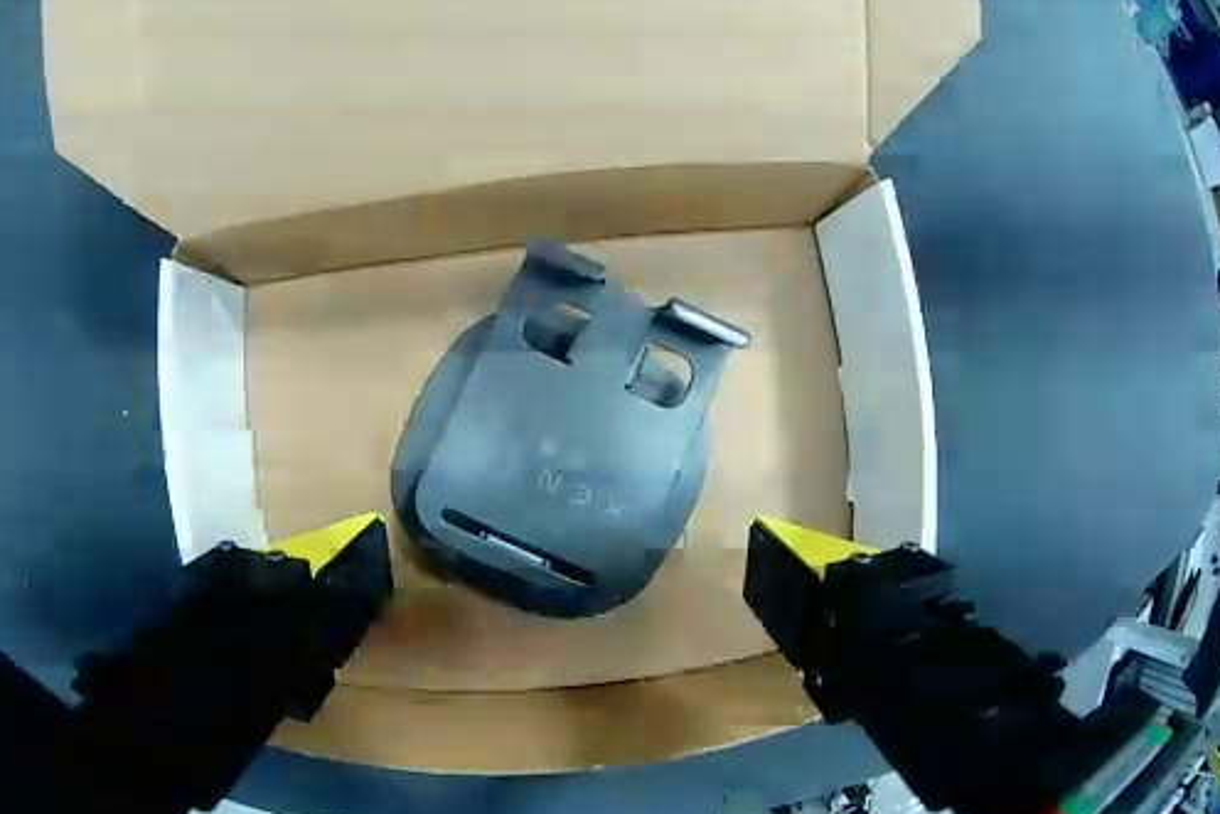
Measured against the open cardboard box located at (869, 379), does the dark grey metal phone stand located at (554, 475) sit left or right in the frame? Format: JSON

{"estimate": "left"}

Is the dark grey metal phone stand located at (554, 475) more than 7 inches wide from edge to edge? Format: JSON

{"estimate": false}

